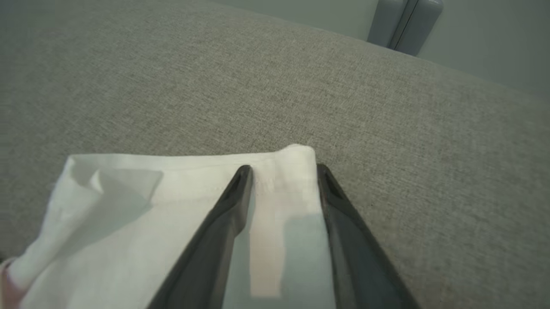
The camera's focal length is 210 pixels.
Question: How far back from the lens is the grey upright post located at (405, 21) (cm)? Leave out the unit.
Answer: 35.0

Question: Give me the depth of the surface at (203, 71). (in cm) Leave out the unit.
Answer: 12.9

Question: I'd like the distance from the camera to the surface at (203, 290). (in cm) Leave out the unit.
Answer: 6.1

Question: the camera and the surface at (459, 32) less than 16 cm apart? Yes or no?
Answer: no

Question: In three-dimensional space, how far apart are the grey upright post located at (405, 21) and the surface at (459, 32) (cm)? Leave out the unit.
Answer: 8.4

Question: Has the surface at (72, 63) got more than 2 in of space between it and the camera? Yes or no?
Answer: yes

